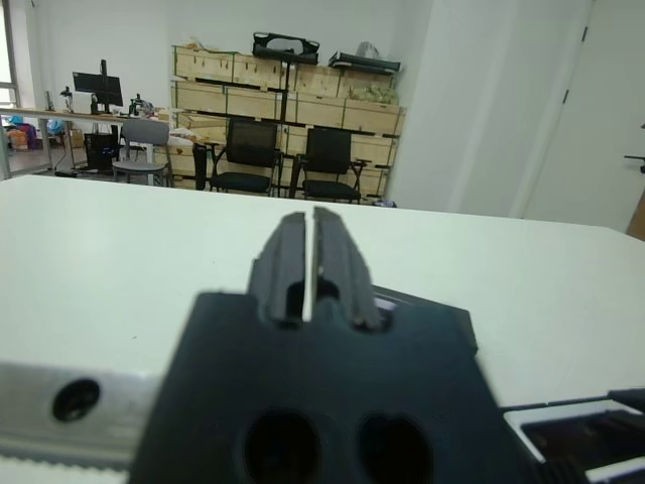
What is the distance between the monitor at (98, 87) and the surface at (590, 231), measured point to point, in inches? around 161.3 inches
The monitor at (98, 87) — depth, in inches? around 123.1 inches
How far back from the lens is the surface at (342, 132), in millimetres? around 2475 millimetres
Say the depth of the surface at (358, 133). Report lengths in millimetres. around 2843 millimetres
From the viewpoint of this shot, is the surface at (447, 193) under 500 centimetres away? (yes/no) yes
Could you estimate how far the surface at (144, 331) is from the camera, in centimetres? around 22.5 centimetres
